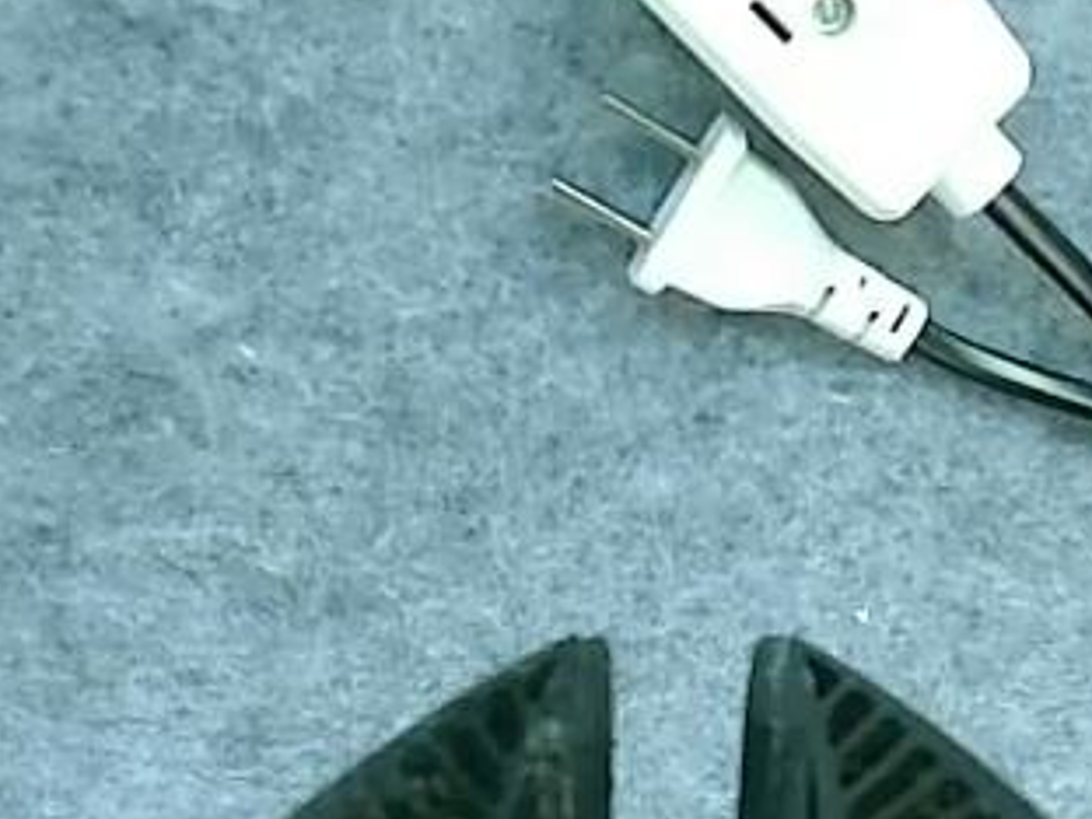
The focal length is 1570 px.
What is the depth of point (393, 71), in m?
0.205
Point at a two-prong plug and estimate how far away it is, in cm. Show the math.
Position in the image: (736, 243)
Edges: (691, 295), (792, 188)
Span in pixels = √((792 − 691)² + (295 − 188)²) = 147 px
Physical span ≈ 1.9 cm
Depth = focal length × physical span / span in pixels = 1570 × 1.9 / 147 = 20.3 cm
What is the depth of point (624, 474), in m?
0.222
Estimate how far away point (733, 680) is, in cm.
23.1
